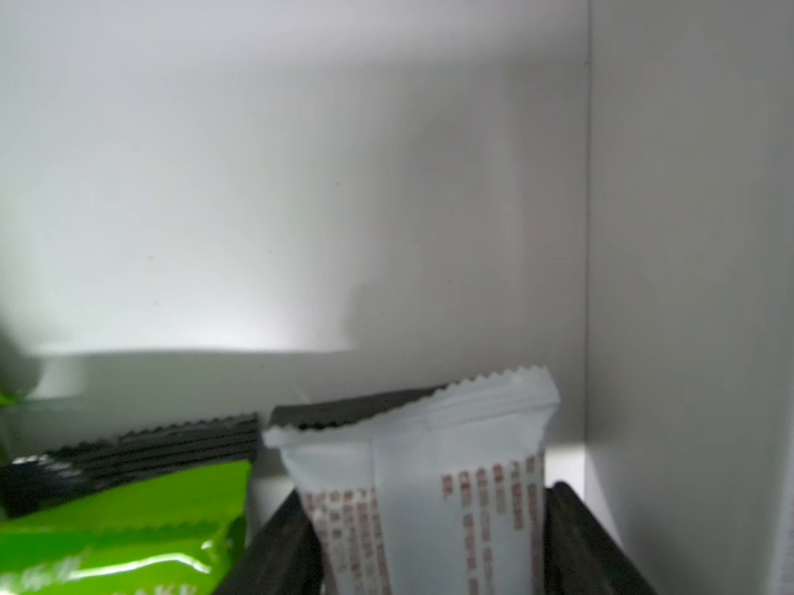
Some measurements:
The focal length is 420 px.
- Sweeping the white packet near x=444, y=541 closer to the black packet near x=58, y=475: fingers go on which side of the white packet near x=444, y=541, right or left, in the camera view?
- right
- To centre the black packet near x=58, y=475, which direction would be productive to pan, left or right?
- left
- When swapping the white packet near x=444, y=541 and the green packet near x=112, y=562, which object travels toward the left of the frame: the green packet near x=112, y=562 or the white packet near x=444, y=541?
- the white packet
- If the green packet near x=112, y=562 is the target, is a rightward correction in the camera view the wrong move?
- yes
